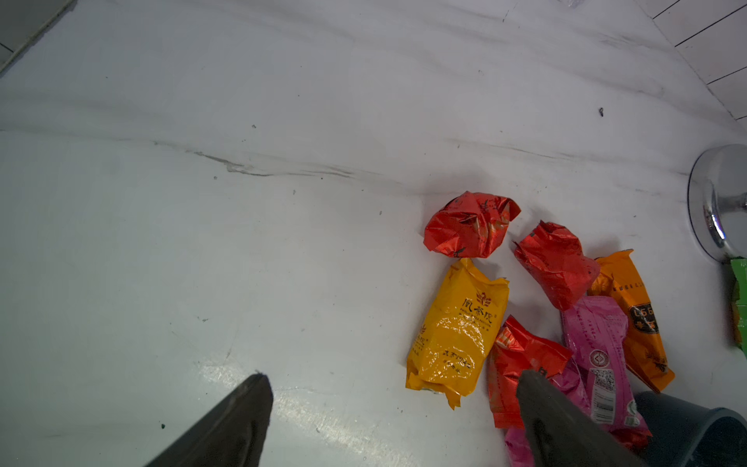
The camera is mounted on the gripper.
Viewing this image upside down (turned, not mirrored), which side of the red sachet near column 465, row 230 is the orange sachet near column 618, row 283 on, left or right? left
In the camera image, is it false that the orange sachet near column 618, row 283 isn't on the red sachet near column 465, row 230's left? no
